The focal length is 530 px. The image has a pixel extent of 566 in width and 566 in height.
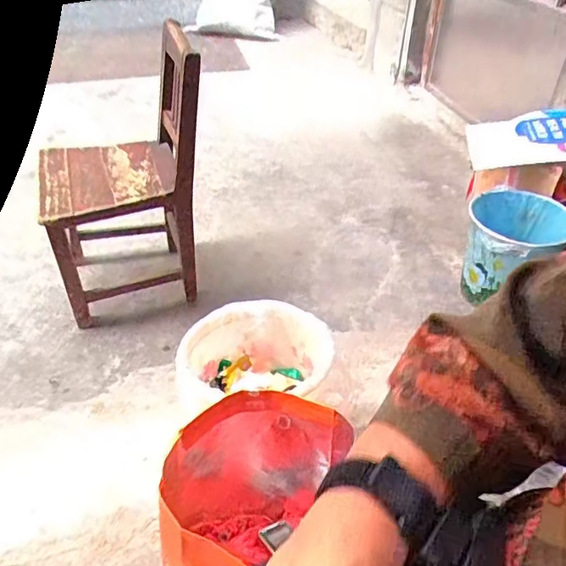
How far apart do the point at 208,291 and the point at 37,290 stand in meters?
0.415

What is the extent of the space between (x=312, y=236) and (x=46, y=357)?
26.69 inches

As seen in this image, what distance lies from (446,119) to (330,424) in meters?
1.520

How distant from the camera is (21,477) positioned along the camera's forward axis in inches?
34.78

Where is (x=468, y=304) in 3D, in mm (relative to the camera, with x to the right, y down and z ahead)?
(405, 47, 1163)

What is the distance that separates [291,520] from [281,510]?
0.070 feet

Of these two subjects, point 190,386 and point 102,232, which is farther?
point 102,232

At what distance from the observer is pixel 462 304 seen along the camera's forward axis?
1.167 meters

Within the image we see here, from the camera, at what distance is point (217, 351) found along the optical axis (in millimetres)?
881

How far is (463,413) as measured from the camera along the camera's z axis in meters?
0.287

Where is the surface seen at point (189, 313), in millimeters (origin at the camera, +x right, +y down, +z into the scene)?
(-214, 69, 1212)

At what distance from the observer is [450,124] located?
181.7 centimetres

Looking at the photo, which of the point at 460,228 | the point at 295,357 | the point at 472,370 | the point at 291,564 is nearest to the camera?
the point at 291,564

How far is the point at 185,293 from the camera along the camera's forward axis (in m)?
1.223

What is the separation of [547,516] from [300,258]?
112.2cm

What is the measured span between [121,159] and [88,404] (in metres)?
0.514

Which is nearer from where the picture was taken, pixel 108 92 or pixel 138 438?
pixel 138 438

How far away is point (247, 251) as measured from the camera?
4.444 feet

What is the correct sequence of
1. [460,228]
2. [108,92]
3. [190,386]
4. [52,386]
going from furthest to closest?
1. [108,92]
2. [460,228]
3. [52,386]
4. [190,386]

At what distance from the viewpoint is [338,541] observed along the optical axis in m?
0.243

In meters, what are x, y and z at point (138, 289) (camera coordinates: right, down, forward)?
(-0.324, 0.014, 1.190)

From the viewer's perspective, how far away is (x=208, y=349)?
877 millimetres

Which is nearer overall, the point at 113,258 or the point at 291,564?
the point at 291,564
